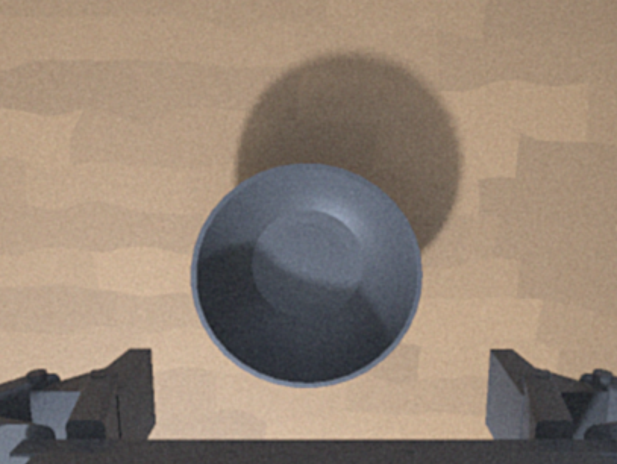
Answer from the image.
Would you say the bowl at (306, 275) lies more than 20 centimetres from where the camera is?
A: Yes
B: No
-> A
Camera-to-pixel (211, 388) range?
A: 36 centimetres
B: 123 centimetres
C: 67 centimetres
-> A
Tell me if pixel (84, 300) is nearer to the camera than 60 centimetres.
A: No
B: Yes
-> B
how far the bowl at (306, 275) from pixel (208, 141)
A: 6 centimetres
B: 10 centimetres
-> B
Compute the depth of pixel (252, 348) in camera coordinates.
A: 139 centimetres
B: 33 centimetres
C: 16 centimetres
D: 67 centimetres
-> B
